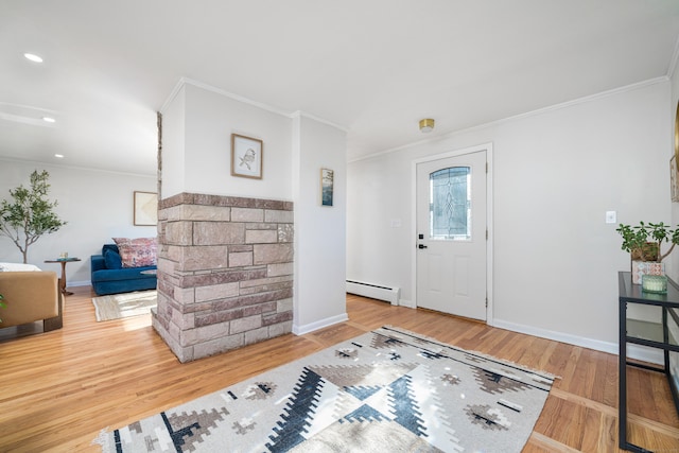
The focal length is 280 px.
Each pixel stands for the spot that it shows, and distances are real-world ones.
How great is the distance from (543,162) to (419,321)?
2.17 meters

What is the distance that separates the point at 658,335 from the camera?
1.79 m

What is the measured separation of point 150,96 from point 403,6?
94.3 inches

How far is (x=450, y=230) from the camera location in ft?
12.0

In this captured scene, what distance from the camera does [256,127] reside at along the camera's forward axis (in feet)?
9.21

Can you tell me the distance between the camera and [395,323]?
132 inches

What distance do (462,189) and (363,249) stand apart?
5.94ft

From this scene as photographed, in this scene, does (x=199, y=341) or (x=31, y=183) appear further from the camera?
(x=31, y=183)

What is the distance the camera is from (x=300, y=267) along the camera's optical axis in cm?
299

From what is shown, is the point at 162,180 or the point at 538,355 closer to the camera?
the point at 538,355

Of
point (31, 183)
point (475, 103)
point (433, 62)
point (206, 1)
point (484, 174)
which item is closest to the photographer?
point (206, 1)

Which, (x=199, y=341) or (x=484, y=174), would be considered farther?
(x=484, y=174)

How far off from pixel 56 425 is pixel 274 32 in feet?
8.70

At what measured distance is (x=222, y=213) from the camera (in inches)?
99.2

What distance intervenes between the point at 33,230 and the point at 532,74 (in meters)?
7.65

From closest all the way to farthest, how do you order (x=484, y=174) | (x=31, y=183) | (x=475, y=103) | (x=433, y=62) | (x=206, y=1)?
(x=206, y=1), (x=433, y=62), (x=475, y=103), (x=484, y=174), (x=31, y=183)

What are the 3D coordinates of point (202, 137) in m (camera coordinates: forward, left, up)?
(2.46, 1.19, 0.77)

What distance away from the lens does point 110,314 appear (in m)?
3.66

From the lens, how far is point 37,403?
1.79 meters

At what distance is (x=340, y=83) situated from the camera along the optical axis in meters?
2.45

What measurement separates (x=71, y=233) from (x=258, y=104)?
5.39 meters

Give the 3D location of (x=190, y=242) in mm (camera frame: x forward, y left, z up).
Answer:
(2352, 1231, -131)

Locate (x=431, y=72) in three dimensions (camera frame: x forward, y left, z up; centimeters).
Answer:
(228, -73, 123)
